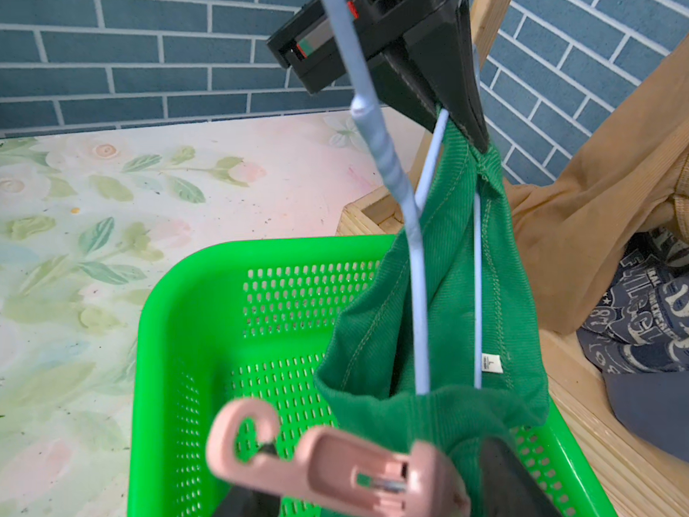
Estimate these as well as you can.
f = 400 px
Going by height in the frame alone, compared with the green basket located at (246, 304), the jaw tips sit lower.
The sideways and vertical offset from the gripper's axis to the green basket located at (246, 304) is 10 centimeters left and 11 centimeters down.
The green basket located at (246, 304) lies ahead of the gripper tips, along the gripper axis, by 20 centimeters.
